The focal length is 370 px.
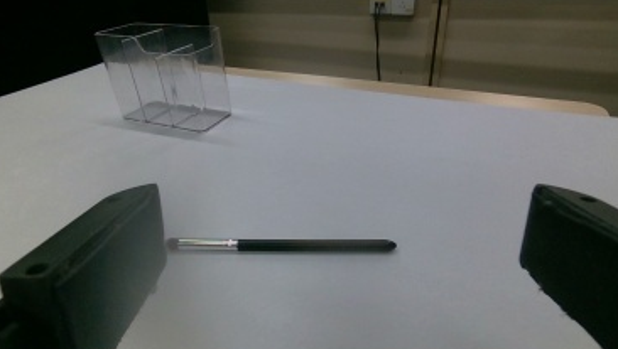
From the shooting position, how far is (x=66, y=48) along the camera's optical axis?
2.806 ft

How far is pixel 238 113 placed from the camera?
436 mm

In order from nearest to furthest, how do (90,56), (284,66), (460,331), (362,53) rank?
(460,331) < (90,56) < (362,53) < (284,66)

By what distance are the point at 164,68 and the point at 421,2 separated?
126.3 centimetres

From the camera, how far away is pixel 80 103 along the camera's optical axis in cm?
49.5

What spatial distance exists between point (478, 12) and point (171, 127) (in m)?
1.31

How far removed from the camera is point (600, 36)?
121.7 cm

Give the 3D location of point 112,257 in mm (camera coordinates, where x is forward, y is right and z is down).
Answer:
(68, -37, 15)

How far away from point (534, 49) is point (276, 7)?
3.373 feet

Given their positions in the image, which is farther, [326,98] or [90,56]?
[90,56]

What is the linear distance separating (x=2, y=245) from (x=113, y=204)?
0.842 ft

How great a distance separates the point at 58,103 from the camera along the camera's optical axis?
0.50m

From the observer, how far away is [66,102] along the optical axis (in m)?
0.50

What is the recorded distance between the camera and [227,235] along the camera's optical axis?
10.10 inches

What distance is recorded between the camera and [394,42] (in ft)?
4.83

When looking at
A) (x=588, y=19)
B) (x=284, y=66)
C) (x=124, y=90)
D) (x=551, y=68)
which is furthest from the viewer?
(x=284, y=66)

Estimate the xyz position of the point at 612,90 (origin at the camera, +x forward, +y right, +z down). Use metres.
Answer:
(1.286, 1.070, -0.298)

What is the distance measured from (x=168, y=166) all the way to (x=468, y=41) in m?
1.37

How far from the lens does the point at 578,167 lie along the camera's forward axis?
0.30m

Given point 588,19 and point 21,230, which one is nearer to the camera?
point 21,230

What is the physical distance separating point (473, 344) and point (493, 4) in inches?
56.16

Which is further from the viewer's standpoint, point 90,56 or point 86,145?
point 90,56

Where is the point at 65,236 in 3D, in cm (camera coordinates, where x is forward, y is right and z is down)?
(6.5, -4.4, 1.1)
